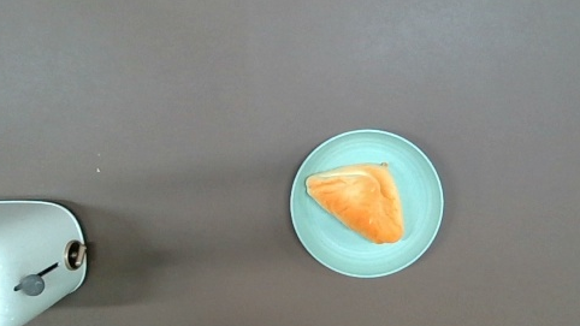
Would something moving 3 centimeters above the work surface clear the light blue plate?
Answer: yes
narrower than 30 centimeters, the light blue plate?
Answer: yes
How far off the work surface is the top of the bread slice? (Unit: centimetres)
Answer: 4.7
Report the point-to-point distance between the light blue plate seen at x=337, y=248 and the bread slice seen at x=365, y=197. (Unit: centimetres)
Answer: 9.2
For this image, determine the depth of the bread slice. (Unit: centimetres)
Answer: 58.4
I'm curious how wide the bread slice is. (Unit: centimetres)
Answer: 9.7
